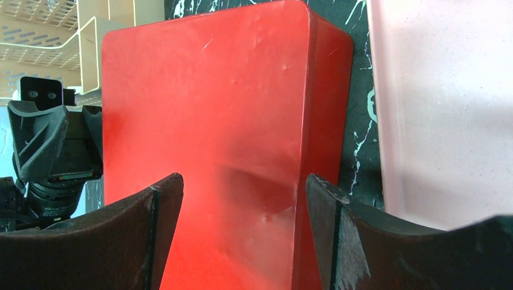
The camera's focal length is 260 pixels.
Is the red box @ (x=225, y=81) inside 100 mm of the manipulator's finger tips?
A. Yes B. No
A.
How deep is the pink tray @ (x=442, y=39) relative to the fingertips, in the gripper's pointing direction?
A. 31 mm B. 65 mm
B.
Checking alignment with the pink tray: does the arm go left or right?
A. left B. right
B.
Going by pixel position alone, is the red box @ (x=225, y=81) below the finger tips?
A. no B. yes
A.
